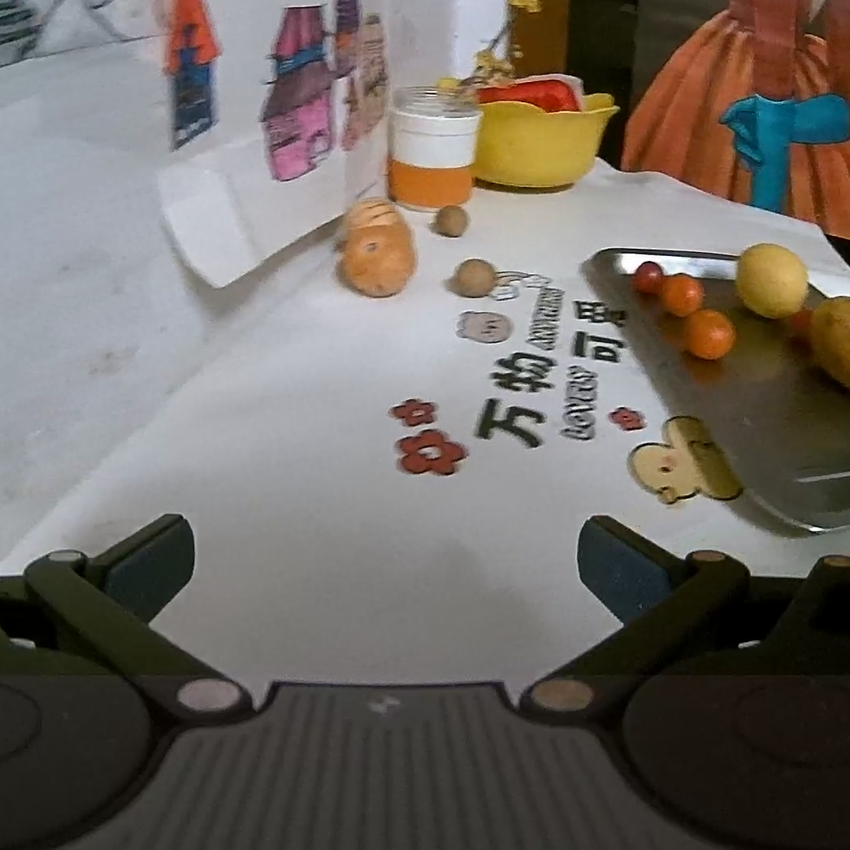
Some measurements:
Operator: Which one is physically more compact, the orange-and-white jar or the round yellow fruit near (x=770, y=275)?
Robot: round yellow fruit
Operator: In the wrist camera image, does the small orange near (x=712, y=333) need to be moved right or left to be at the orange-and-white jar?
Robot: left
Operator: If the gripper picked up the orange-and-white jar, would it bring it closer to the camera or farther from the camera to place it at the steel tray near (x=829, y=457)?
Robot: closer
Operator: What horizontal direction, left or right, takes the yellow bowl near (x=526, y=146) to the steel tray near (x=829, y=457) in this picture?
Robot: right
Operator: in this photo, which way does the orange-and-white jar have to slide to end up at the round yellow fruit near (x=770, y=275): right or left?
Robot: right
